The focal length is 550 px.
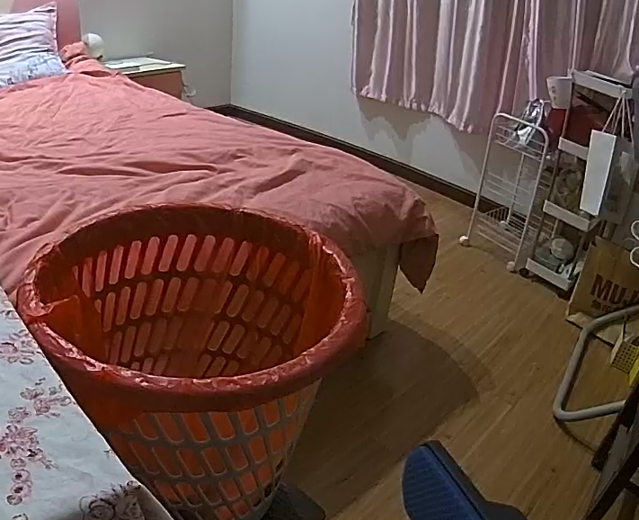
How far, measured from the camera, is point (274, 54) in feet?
10.301

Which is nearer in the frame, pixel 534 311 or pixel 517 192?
pixel 534 311

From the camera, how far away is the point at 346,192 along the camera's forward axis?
4.255ft

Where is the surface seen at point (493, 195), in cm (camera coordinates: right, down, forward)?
(81.6, -29.6, 248.3)

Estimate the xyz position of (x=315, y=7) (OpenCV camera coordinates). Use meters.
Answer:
(0.042, -1.378, 2.858)

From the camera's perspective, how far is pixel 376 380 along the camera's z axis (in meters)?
1.457

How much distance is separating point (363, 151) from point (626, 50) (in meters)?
1.532

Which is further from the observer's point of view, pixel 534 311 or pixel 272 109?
pixel 272 109

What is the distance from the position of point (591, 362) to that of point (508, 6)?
1.468 metres

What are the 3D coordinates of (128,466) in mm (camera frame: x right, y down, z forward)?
(-138, 156, 381)

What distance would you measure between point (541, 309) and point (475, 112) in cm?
94.5

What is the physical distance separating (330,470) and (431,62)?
2.007m

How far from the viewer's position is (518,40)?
84.88 inches

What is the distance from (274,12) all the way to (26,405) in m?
3.156

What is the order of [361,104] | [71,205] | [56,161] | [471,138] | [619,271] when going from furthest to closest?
[361,104], [471,138], [619,271], [56,161], [71,205]

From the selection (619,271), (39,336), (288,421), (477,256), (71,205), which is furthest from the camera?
(477,256)

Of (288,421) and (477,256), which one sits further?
(477,256)

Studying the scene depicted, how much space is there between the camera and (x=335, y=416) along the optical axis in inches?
51.79

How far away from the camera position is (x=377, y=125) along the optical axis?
9.442 ft

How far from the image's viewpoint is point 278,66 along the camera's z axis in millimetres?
3146

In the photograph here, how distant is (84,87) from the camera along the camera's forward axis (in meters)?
2.003

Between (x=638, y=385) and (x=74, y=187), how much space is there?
140.2cm

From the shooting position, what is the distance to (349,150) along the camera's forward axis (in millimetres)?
3020
